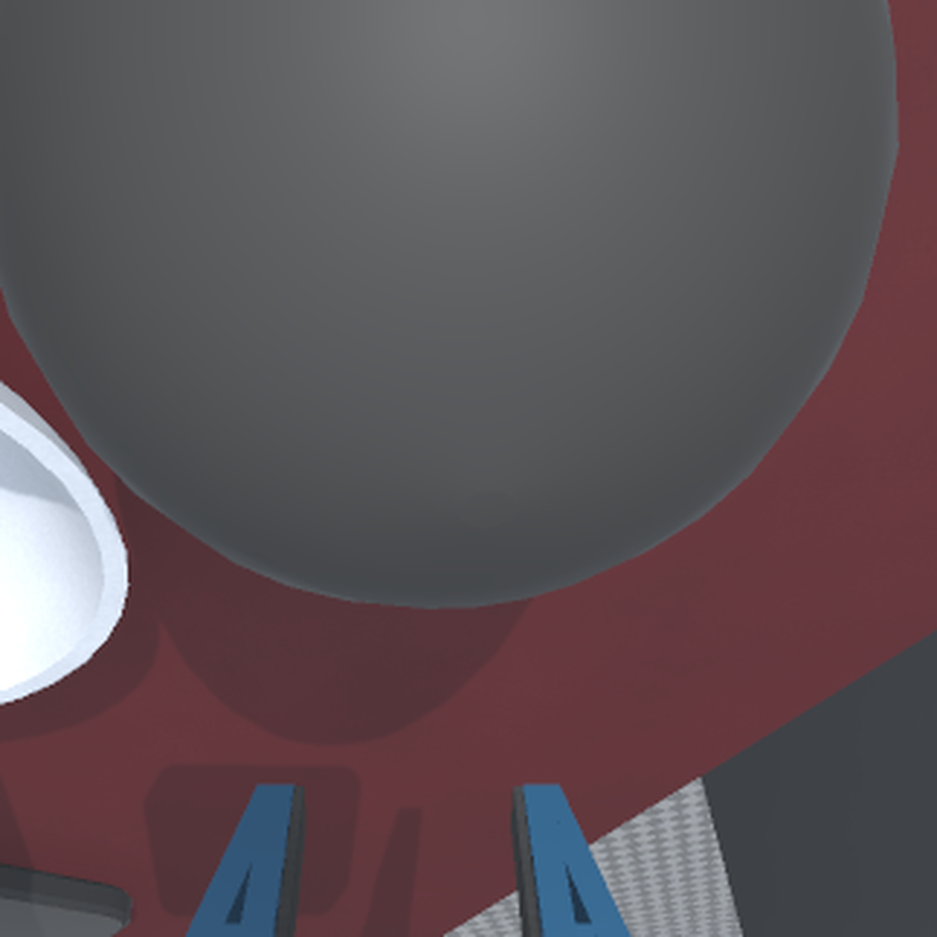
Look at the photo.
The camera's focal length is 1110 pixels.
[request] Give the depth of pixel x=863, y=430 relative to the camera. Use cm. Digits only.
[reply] 16.6
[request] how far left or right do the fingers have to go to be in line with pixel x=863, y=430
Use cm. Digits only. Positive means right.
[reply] 6.8
